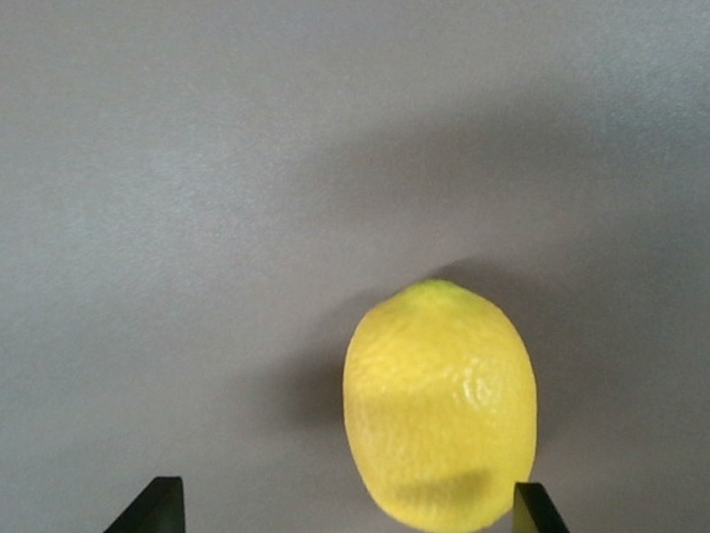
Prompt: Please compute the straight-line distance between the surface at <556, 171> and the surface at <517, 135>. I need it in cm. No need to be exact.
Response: 2 cm.

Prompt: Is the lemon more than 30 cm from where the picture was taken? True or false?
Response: False.

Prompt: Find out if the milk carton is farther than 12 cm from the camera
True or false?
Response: I can't find the milk carton in this picture.

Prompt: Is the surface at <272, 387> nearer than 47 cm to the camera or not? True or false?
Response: True.

